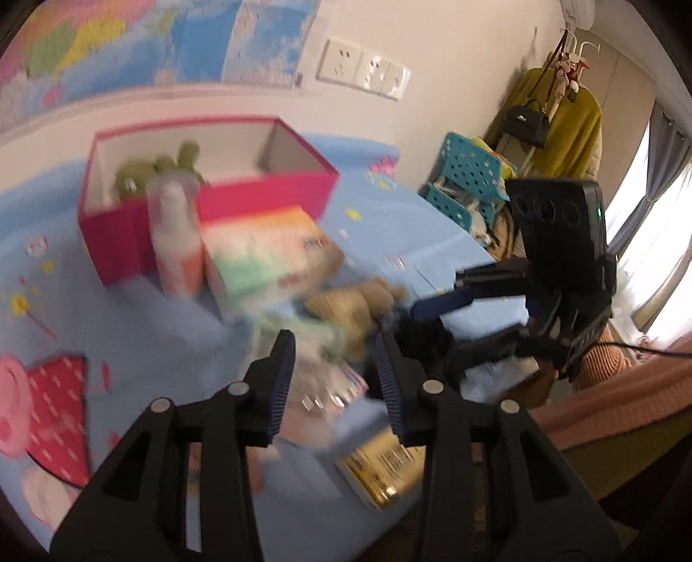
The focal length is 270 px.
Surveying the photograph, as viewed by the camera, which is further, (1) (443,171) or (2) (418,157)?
(1) (443,171)

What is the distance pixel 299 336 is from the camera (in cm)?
19.5

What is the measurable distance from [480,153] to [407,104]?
0.33m

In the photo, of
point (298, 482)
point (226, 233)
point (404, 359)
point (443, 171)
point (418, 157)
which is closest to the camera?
point (404, 359)

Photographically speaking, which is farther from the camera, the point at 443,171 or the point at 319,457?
the point at 443,171

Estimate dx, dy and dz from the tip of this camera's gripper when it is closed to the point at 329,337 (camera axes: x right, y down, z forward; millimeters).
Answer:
(-4, 15, 68)

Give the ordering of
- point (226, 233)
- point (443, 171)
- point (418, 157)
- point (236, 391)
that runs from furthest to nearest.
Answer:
point (443, 171)
point (418, 157)
point (226, 233)
point (236, 391)

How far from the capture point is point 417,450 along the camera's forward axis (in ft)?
0.55

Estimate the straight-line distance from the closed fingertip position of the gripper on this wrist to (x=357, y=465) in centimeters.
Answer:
10.6

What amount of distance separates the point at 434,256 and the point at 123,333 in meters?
0.43

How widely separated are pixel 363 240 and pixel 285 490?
1.061 feet

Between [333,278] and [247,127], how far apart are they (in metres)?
0.27

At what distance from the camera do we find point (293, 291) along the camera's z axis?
25.4 cm

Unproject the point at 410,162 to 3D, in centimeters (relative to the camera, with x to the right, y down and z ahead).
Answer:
(24.1, -35.2, 77.9)

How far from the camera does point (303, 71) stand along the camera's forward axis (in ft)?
1.22

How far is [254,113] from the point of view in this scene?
0.39m

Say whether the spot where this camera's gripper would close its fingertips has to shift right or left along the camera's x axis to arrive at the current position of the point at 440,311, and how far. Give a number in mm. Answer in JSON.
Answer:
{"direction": "right", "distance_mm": 80}

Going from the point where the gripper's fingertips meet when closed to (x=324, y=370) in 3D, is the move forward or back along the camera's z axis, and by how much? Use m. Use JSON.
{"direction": "forward", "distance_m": 0.051}

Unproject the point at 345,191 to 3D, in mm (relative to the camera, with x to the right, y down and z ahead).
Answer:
(18, -149, 478)

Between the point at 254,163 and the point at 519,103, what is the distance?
3.862ft

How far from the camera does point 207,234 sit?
0.724 feet

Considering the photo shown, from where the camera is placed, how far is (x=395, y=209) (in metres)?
0.48

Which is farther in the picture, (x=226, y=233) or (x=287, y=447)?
(x=226, y=233)

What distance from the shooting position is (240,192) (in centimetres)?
23.3

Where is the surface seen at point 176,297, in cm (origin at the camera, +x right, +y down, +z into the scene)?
(-14.9, 2.4, 21.8)

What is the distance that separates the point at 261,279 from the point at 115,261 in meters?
0.15

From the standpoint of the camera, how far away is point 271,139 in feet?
1.28
